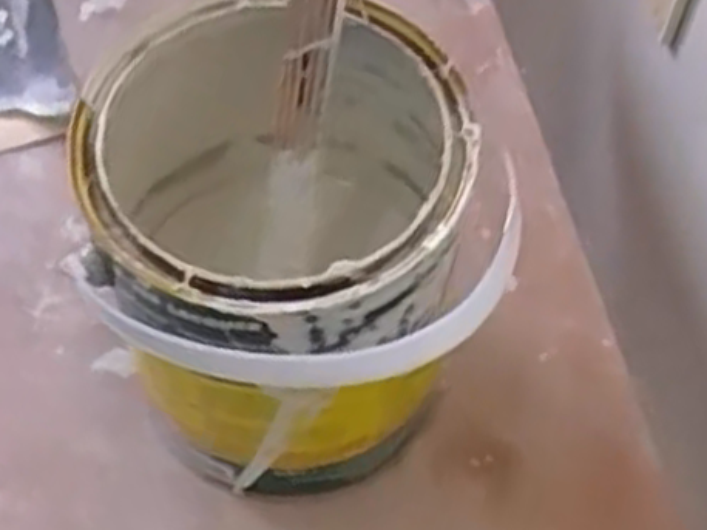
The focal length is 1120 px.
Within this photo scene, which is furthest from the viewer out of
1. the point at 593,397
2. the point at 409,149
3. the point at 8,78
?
the point at 8,78

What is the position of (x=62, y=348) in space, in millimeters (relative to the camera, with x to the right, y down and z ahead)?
(-161, 46, 626)

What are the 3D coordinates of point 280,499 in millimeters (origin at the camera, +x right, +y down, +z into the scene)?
(-38, 121, 587)

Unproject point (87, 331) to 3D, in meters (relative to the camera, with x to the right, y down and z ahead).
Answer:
(-0.149, 0.037, 0.631)

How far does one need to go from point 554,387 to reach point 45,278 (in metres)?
0.295

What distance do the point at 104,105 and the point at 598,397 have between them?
31.4 cm

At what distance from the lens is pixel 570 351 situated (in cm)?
63.2

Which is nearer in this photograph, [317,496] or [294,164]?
[294,164]

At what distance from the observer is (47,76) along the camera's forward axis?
0.721 metres

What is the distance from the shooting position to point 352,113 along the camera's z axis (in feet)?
1.849

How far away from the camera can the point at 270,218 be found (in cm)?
51.7

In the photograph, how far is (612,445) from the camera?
0.602m

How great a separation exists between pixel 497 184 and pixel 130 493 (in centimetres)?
26.4

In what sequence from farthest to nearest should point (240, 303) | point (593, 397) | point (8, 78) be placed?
1. point (8, 78)
2. point (593, 397)
3. point (240, 303)

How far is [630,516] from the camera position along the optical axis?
22.92 inches

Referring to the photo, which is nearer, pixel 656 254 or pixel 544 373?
pixel 544 373

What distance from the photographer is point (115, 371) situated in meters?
0.617

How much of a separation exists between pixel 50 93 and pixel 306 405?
13.06 inches

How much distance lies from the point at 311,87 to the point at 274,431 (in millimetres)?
155

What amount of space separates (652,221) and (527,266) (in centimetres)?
38.5

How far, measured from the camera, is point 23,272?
0.650 metres

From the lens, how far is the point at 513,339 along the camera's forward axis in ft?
2.068

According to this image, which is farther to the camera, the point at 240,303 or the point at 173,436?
the point at 173,436
